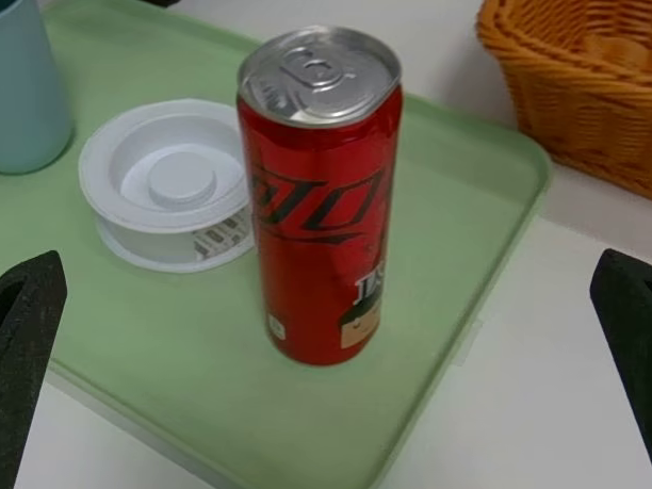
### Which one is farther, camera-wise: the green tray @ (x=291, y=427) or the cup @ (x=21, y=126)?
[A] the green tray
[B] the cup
B

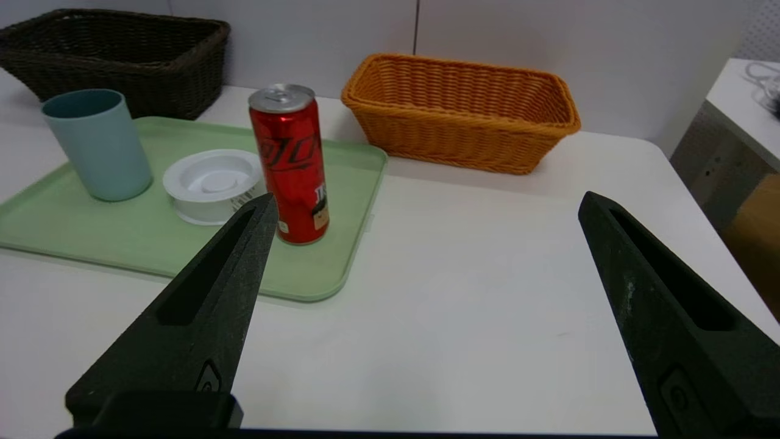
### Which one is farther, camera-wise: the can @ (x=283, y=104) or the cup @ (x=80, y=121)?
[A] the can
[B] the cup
B

